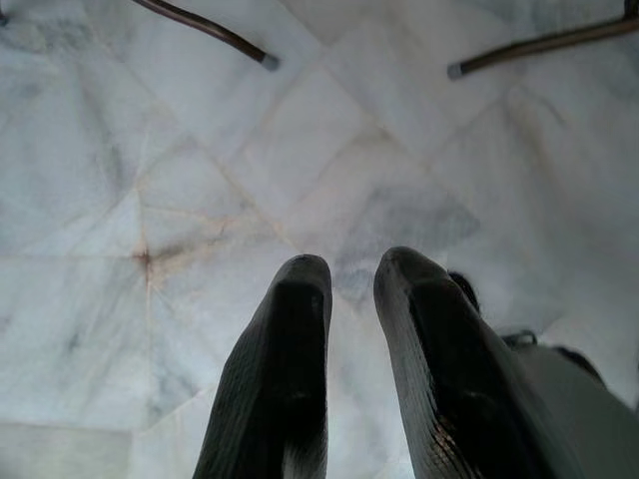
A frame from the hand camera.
1. In this picture, how far from the camera is the surface at column 333, row 39 (centimeters)?
73.1 cm or so.
2. In this picture, how far from the camera is the surface at column 468, row 223 (centimeters)?
65.9 cm or so.
3. In this picture, how far from the camera is the surface at column 137, row 101 (centimeters)?
81.3 cm or so.
4. In this picture, how far from the camera is the surface at column 372, row 436 (centimeters)?
65.6 cm or so.
5. In this picture, how far from the camera is the surface at column 180, row 95 (centimeters)?
79.0 cm or so.
6. In this picture, how far from the camera is the surface at column 382, row 294 (centimeters)?
9.4 cm or so.
